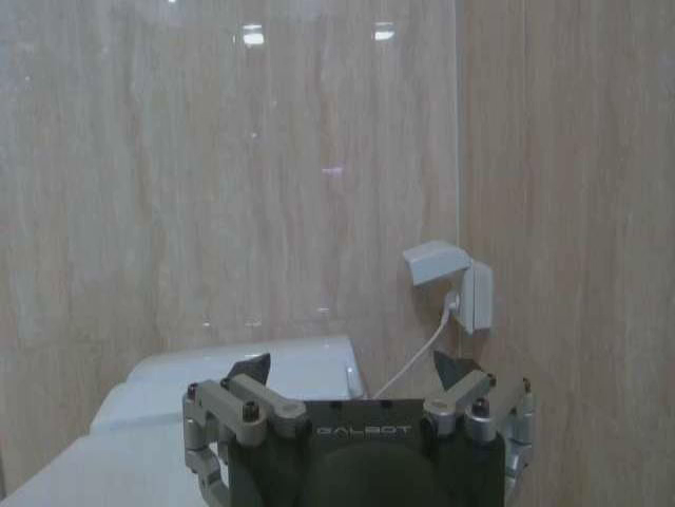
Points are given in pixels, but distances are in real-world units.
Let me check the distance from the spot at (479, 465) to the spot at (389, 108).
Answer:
Close to 71.9 cm.
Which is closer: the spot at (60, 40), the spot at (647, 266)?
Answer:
The spot at (647, 266) is closer to the camera.
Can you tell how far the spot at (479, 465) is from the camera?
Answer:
Roughly 12.4 cm from the viewpoint.
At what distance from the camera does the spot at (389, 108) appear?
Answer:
Around 77.1 cm.
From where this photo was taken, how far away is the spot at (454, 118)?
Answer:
That's 78.1 cm.
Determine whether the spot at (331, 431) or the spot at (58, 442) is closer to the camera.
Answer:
The spot at (331, 431).
